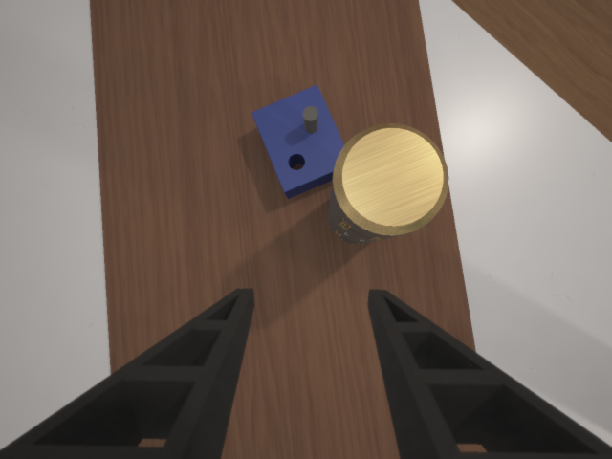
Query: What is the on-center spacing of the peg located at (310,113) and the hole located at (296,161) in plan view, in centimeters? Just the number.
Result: 3.2
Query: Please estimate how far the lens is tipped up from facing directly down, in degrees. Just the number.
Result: 6
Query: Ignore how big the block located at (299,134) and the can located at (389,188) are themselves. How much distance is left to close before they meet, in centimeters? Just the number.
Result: 1.1
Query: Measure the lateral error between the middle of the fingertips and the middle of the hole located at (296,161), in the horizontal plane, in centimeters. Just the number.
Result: 8.9
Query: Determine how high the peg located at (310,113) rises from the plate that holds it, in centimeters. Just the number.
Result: 2.3
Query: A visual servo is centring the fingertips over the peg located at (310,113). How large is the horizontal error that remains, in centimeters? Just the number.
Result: 11.7
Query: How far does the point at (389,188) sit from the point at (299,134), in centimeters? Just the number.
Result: 13.5
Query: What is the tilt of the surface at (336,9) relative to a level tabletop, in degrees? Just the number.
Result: 0
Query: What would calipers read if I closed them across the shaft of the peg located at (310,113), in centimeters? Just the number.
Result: 1.2
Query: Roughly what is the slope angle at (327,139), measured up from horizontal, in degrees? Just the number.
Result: 0
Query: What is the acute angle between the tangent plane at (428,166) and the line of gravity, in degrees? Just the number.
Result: 90
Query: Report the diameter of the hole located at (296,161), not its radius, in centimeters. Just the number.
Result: 1.4
